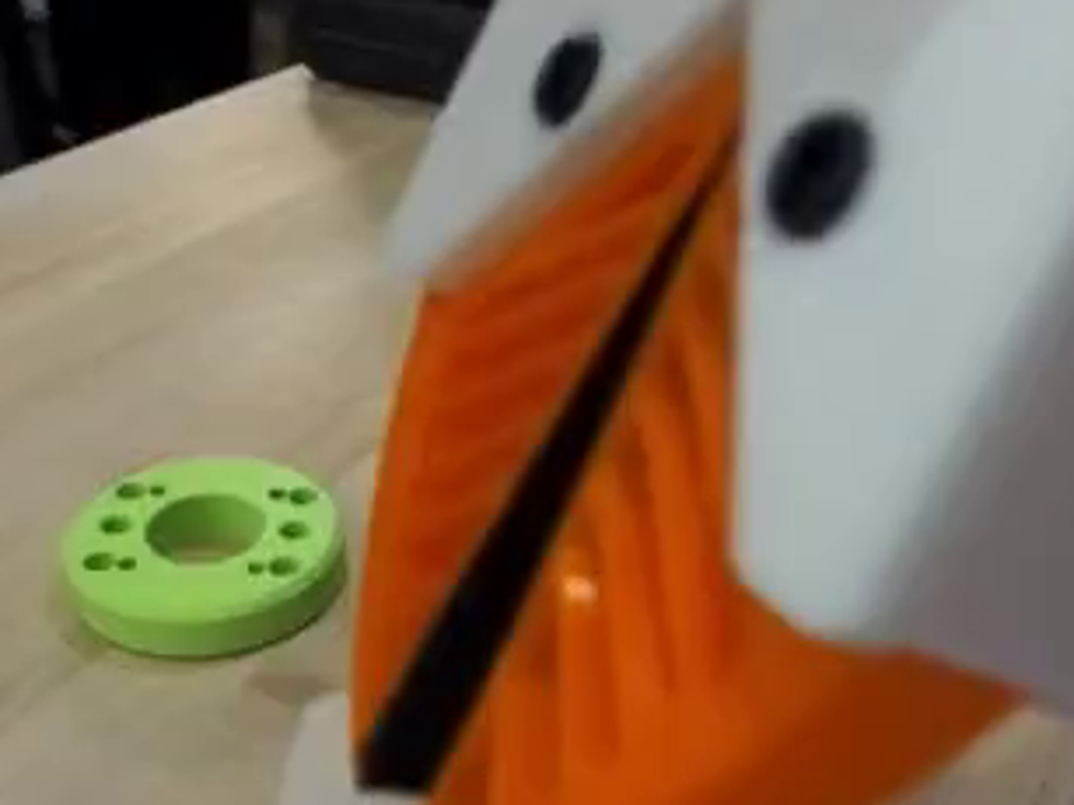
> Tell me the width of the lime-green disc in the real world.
approximately 8.8 cm
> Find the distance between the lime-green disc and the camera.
approximately 44.3 cm
